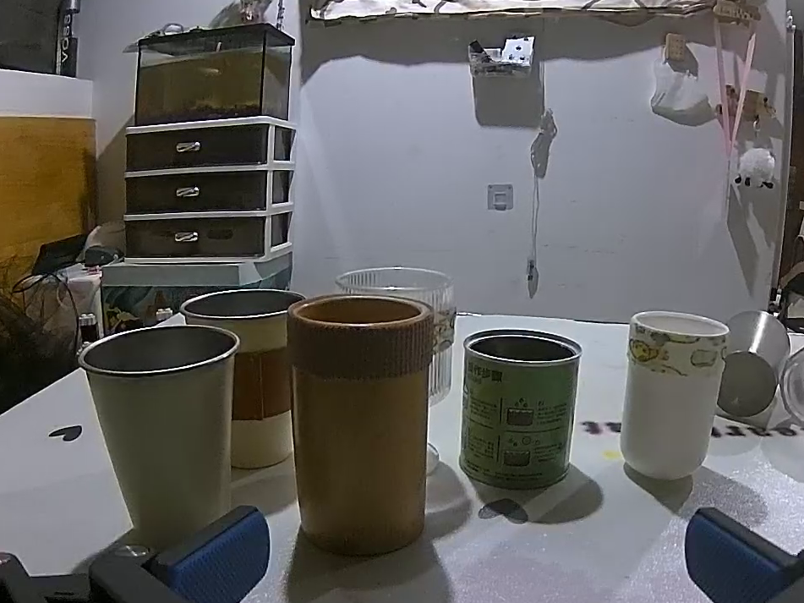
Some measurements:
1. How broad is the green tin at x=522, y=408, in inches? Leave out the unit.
2.7
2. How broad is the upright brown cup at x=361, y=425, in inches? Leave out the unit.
2.6
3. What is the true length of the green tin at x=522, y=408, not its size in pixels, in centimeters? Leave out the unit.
10.7
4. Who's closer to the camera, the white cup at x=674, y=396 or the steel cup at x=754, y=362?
white cup
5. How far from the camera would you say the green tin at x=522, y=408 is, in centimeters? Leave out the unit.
37.1
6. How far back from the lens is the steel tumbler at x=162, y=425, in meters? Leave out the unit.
0.265
